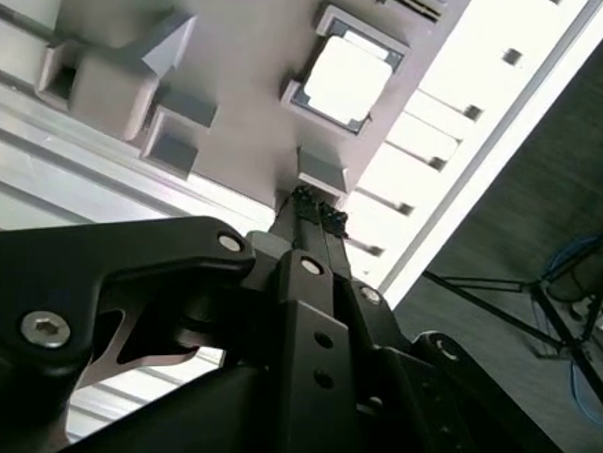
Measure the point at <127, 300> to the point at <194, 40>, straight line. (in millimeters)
281 millimeters
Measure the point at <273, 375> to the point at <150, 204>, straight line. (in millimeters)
335 millimeters
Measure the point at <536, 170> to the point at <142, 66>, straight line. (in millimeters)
1252 millimeters
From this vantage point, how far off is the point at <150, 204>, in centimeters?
39.9 centimeters
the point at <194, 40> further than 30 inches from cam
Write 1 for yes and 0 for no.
0
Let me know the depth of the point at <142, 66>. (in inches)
8.6 inches
